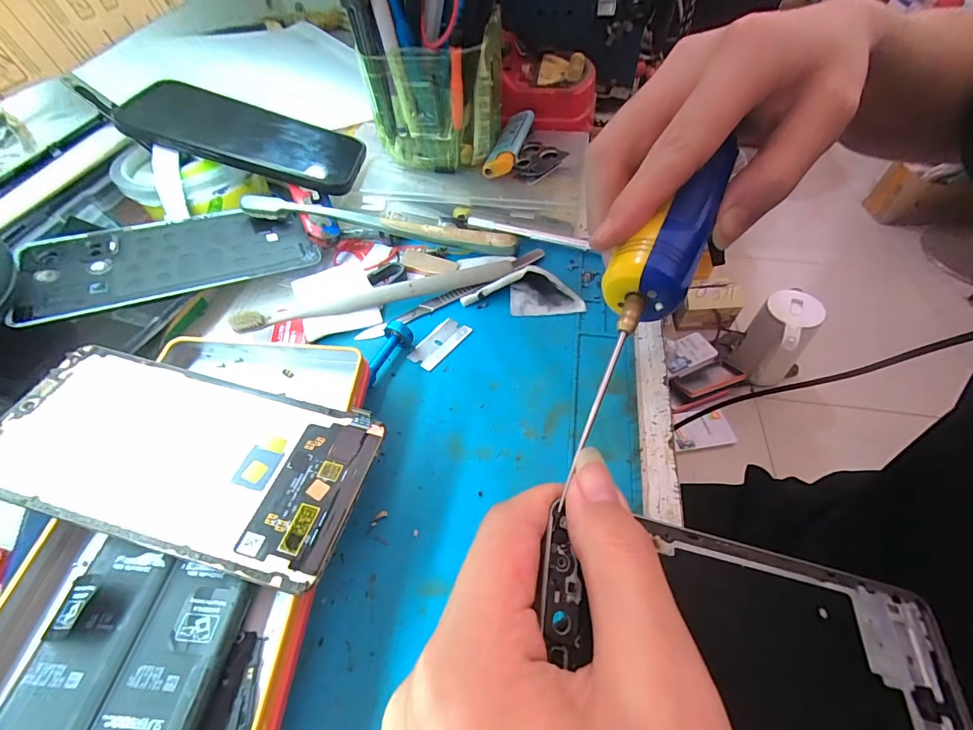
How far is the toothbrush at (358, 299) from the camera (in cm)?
26.0
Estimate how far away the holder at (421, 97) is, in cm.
30.9
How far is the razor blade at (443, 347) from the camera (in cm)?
25.3
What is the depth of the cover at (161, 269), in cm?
25.8
